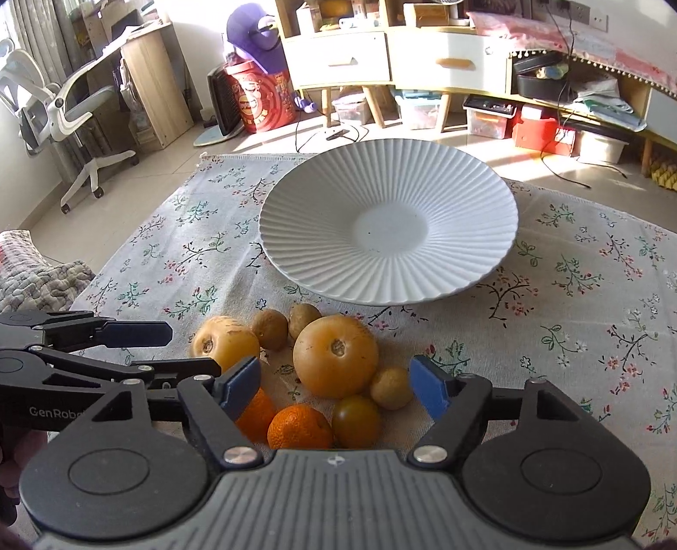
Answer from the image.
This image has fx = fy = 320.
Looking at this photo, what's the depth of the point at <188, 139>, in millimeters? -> 1481 mm.
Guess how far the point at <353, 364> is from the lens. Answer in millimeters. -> 168 mm or so.
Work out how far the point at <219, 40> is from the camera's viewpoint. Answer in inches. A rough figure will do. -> The point at <219, 40> sits about 48 in away.
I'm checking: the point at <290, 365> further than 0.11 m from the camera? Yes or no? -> yes
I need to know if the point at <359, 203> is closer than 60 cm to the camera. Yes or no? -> yes
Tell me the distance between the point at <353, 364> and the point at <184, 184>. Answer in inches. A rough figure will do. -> Estimated: 14 in.
